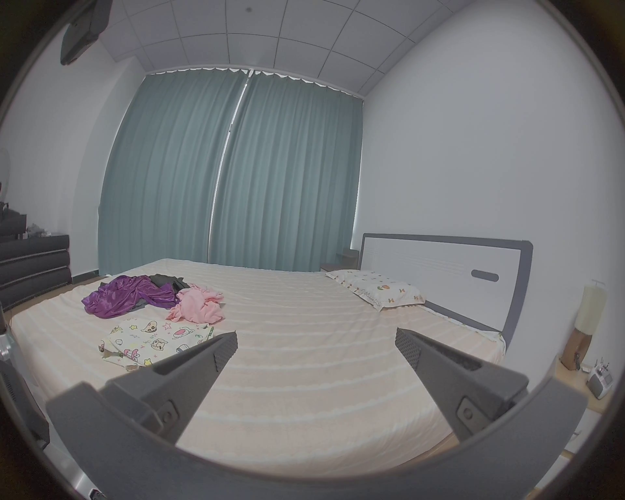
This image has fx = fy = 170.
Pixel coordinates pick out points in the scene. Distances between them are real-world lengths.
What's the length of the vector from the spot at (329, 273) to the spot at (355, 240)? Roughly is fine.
roughly 2 ft
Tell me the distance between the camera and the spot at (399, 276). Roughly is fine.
Estimated at 4 ft.
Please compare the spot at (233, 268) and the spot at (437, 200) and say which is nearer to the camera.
The spot at (437, 200), I think.
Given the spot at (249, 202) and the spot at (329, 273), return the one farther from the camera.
The spot at (249, 202) sits farther back.
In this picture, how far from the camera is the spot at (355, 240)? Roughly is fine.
The depth is 6 ft.
